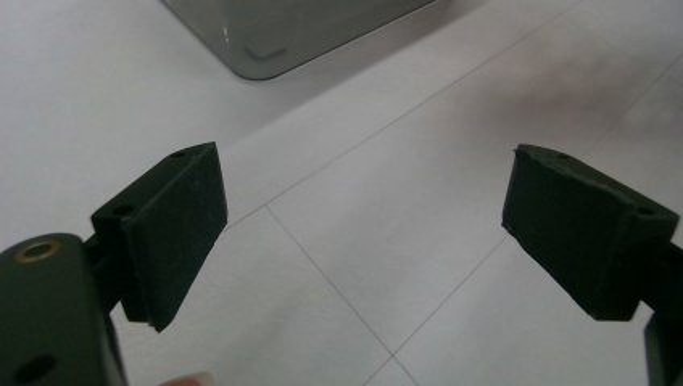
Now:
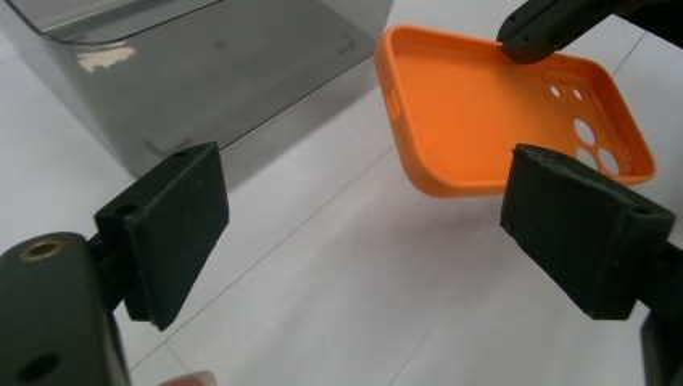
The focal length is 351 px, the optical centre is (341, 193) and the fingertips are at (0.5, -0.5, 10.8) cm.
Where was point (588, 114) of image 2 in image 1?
out of view
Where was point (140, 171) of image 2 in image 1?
[243, 71]
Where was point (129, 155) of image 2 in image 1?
[231, 59]
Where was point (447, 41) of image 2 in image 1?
out of view
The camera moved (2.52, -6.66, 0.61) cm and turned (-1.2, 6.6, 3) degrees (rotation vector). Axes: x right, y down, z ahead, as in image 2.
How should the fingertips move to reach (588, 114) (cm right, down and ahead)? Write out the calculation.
Same point in image 1: out of view, so can't triangulate
Depth ≈ 19.4 cm
Right of the camera ≈ 13.8 cm
Down from the camera ≈ -4.4 cm
From the fingertips = (right, down, depth) − fingertips = (13.8, -4.4, 19.4) − (0.5, -0.5, 10.8) = (13.3, -3.9, 8.6) cm
If I closed now, would that point be between the fingertips? no
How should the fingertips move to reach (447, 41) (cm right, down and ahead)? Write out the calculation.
Same point in image 1: out of view, so can't triangulate
Depth ≈ 15.7 cm
Right of the camera = (x − centre x) × depth ÷ focal length = (447 − 341) × 15.7 ÷ 351 = 4.7 cm
Down from the camera = (y − centre y) × depth ÷ focal length = (41 − 193) × 15.7 ÷ 351 = -6.8 cm
From the fingertips = (right, down, depth) − fingertips = (4.7, -6.8, 15.7) − (0.5, -0.5, 10.8) = (4.2, -6.3, 4.9) cm
If I closed now, would that point be between the fingertips? no
